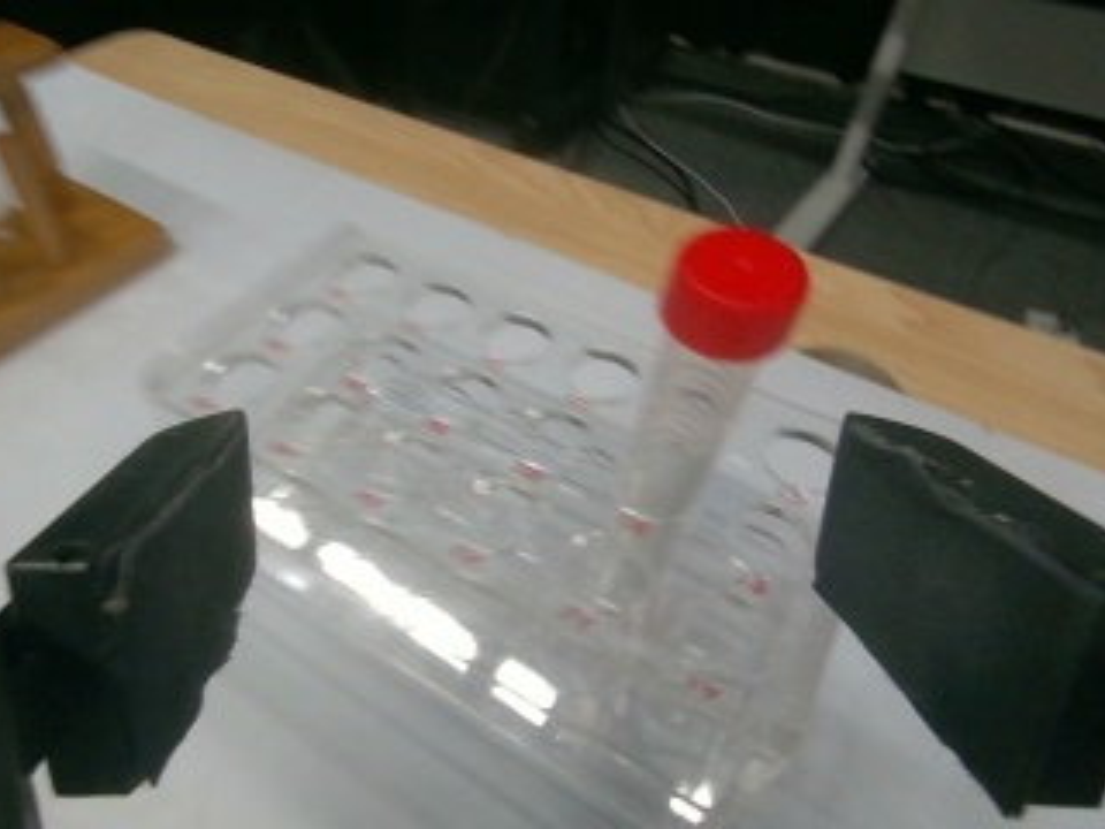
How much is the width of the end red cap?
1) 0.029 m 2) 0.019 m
2) 0.019 m
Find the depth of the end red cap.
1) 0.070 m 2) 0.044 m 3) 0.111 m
3) 0.111 m
